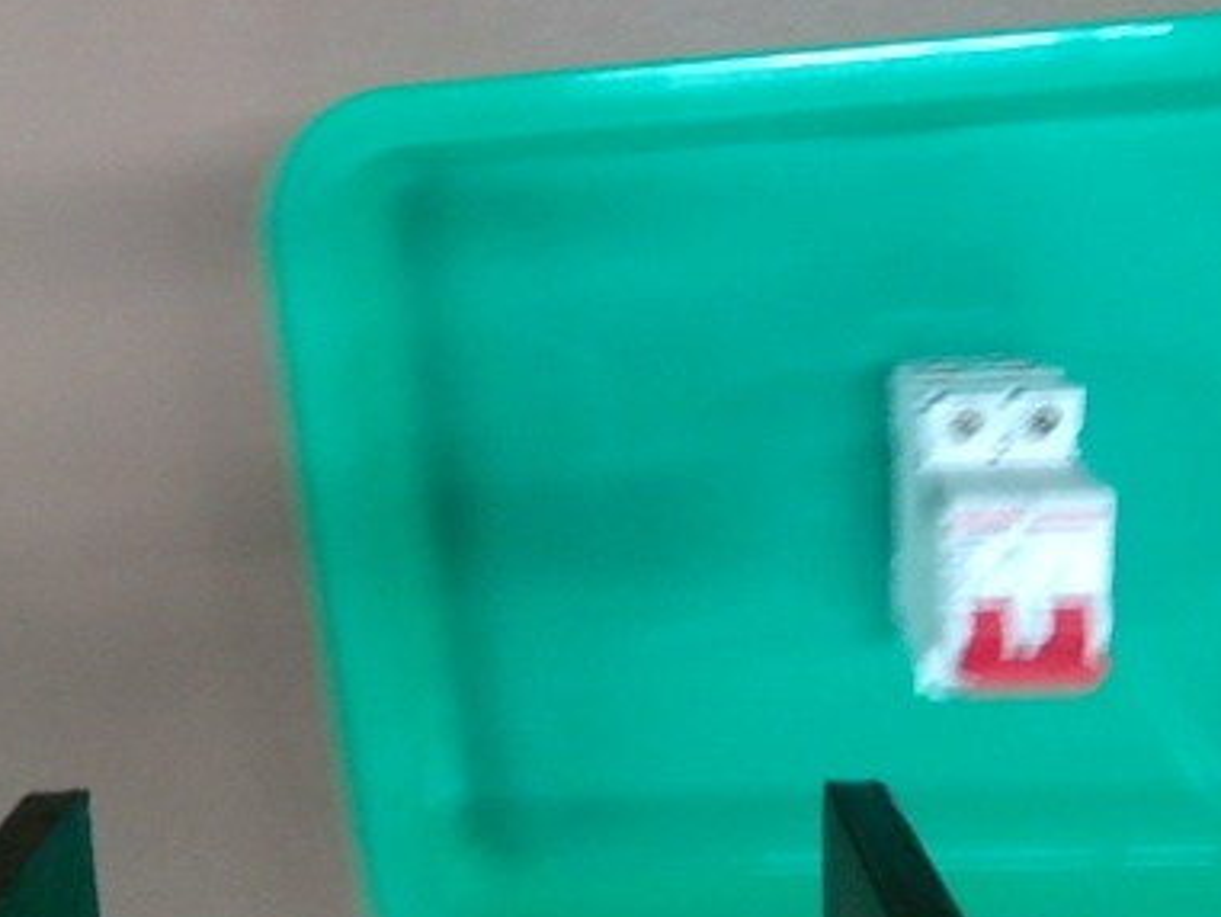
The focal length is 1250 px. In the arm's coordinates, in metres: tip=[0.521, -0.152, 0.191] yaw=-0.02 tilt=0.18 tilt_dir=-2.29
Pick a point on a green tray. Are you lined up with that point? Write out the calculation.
Green tray: pixel (600, 315)
Spot straight below the gripper: (570, 404)
Error right in the picture ~ 0.008 m
Error up in the picture ~ 0.025 m
Picture right, in the arm's axes = (cos(yaw), sin(yaw)) = (cos(-0.02), sin(-0.02)) = (1.000, -0.020)
Picture up, in the arm's axes = (-sin(yaw), cos(yaw)) = (0.020, 1.000)
Move = error right * picture right + error up * picture up = 0.008 * (1.000, -0.020) + 0.025 * (0.020, 1.000) = (0.009, 0.025) m
New position = tip + move = (0.521, -0.152) + (0.009, 0.025) = (0.530, -0.127) m
Length of the move = sqrt(0.009**2 + 0.025**2) = 0.027 m
Lined up (within 0.02 m)? 0.027 >= 0.02, so no
